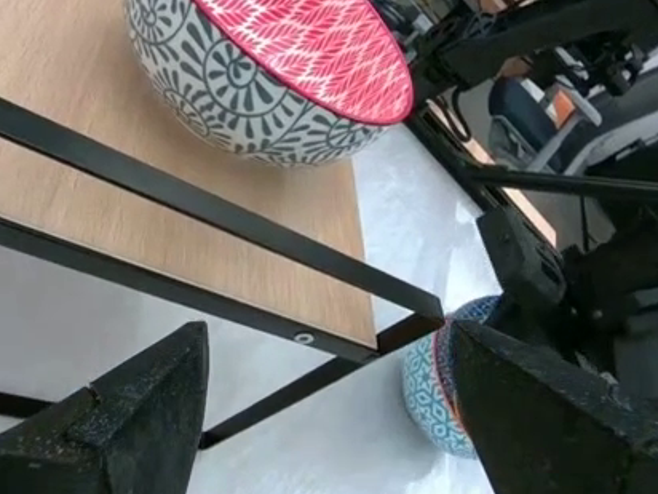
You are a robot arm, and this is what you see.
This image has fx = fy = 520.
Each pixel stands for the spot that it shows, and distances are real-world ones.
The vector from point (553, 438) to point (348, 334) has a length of 0.13 m.
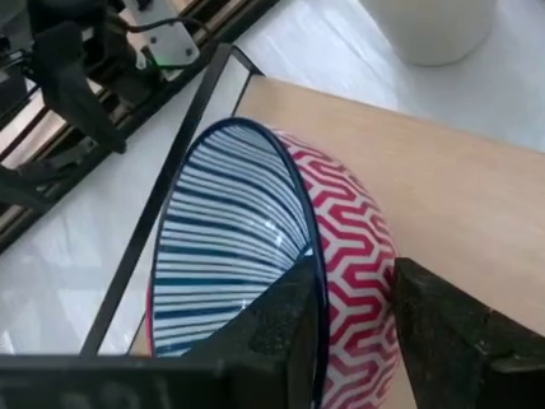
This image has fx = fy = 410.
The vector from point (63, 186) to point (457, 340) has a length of 0.61 m.
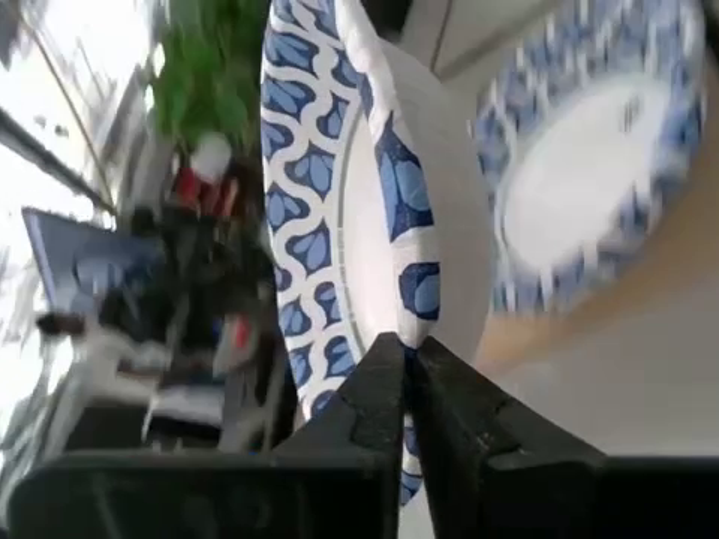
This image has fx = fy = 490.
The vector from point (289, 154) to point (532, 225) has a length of 0.20 m.
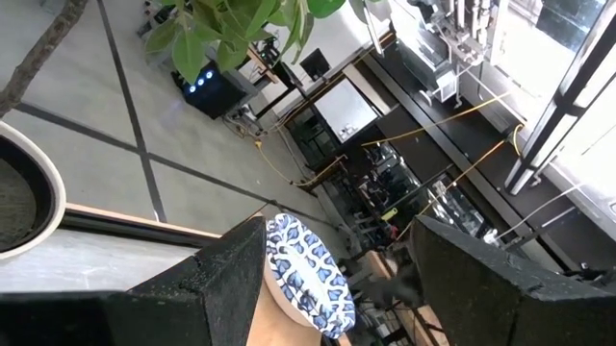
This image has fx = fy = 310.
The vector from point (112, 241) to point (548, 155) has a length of 3.20 m.
